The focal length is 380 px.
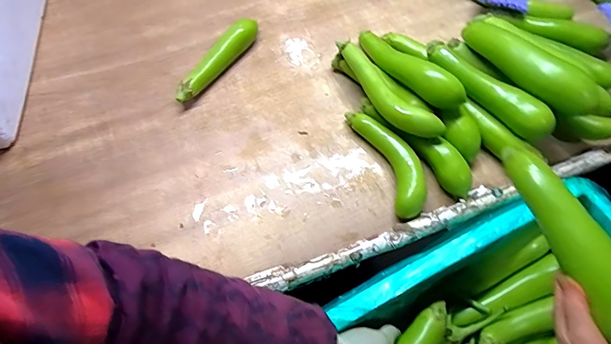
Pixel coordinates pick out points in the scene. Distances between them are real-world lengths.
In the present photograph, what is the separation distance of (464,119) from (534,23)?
28.1 centimetres

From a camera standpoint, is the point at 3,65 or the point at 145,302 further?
the point at 3,65

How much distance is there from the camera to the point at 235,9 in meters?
0.797

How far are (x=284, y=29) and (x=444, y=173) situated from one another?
432mm

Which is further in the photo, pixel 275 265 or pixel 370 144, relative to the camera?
pixel 370 144

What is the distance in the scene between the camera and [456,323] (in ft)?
1.841

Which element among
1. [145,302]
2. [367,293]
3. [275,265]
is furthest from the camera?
[275,265]

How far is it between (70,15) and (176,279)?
782 millimetres

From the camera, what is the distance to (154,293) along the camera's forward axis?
29.0 cm

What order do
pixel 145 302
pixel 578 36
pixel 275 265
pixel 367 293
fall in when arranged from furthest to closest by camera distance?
pixel 578 36 > pixel 275 265 > pixel 367 293 > pixel 145 302

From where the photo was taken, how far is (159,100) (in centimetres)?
68.8

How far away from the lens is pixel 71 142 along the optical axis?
2.129ft

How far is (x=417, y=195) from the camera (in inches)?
22.62

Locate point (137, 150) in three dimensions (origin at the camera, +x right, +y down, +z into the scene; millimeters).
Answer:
(-293, -38, 643)

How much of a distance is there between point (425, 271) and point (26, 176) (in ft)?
2.151

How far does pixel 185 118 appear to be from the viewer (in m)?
0.678

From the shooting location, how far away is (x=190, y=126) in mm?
669

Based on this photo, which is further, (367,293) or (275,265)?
(275,265)

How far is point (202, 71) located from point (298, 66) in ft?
0.589

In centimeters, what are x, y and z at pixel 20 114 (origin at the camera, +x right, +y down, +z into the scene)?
(-52.1, -10.6, 66.7)

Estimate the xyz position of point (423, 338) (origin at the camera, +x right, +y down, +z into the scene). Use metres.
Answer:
(0.154, 0.218, 0.505)

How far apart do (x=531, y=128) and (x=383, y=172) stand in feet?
0.745

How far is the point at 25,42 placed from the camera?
0.732m
